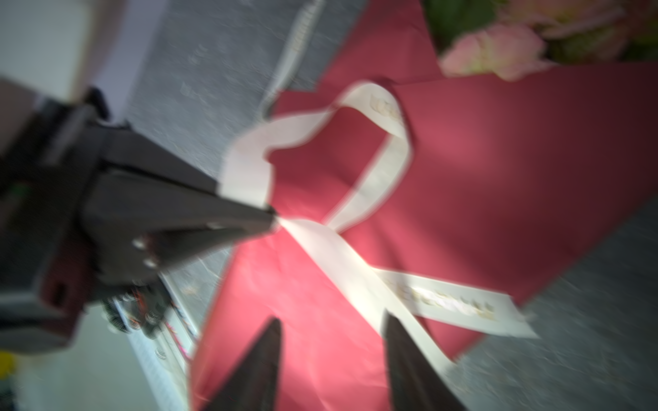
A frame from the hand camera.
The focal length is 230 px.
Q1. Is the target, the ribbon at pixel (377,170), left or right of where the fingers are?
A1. right

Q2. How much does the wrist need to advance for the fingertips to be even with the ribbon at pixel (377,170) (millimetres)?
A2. 112

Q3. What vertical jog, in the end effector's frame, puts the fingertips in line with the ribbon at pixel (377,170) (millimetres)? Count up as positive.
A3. 23

